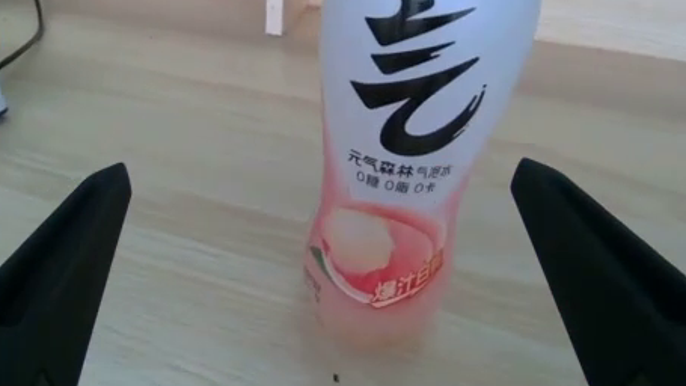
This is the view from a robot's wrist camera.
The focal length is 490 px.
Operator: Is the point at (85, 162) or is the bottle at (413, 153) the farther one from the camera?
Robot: the point at (85, 162)
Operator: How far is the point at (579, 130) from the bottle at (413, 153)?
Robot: 0.256 m
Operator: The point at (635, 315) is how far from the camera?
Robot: 0.085 m
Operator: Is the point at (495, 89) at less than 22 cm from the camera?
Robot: yes
